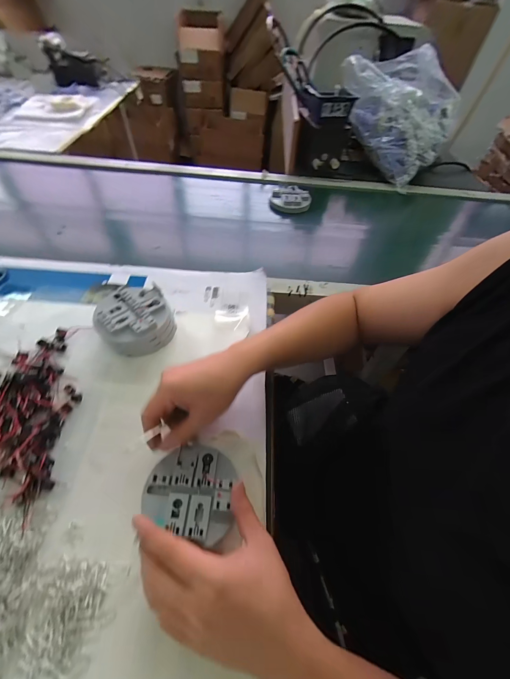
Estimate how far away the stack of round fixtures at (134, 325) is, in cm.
42.3
